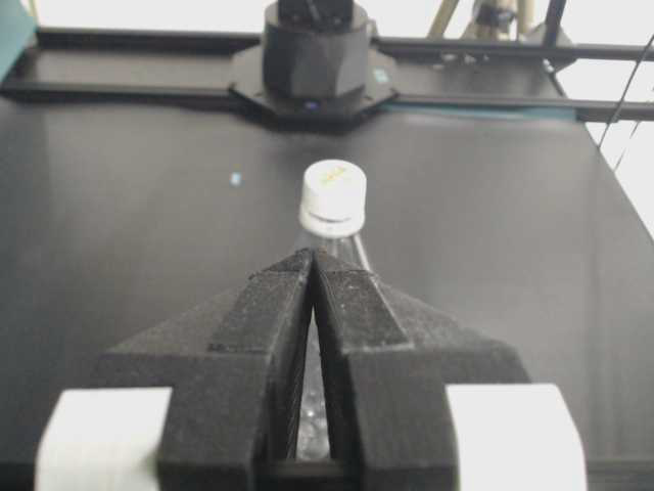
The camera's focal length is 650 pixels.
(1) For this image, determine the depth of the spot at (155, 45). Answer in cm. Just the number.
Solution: 76.9
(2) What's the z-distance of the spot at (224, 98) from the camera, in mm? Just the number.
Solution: 667
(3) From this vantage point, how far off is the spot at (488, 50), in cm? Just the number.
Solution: 77.2
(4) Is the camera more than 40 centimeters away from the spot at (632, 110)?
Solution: Yes
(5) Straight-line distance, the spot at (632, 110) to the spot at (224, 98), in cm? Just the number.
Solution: 42.2
